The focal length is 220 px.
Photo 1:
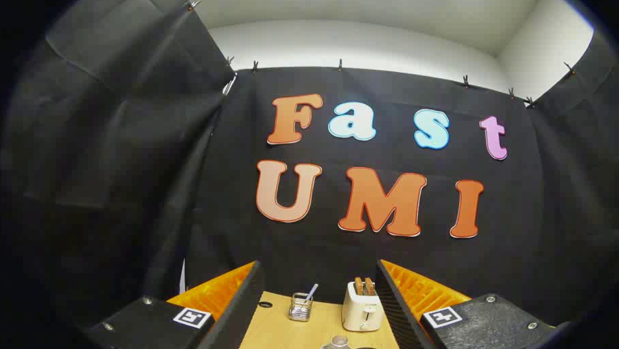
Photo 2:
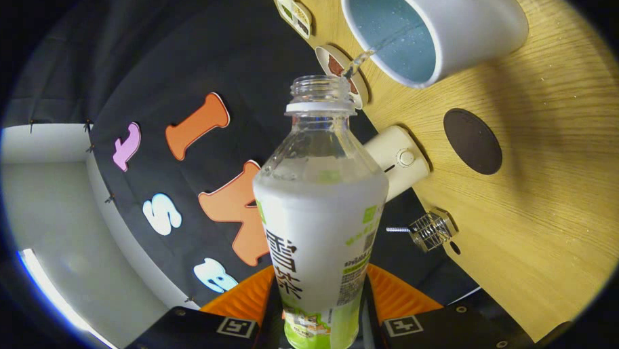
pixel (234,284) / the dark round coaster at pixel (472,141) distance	1.010 metres
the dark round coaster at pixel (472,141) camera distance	0.226 metres
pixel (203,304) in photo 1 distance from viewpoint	0.089 metres
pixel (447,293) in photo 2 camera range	0.712 metres
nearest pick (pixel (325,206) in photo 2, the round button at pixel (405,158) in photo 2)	pixel (325,206) in photo 2
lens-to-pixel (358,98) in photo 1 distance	1.092 metres
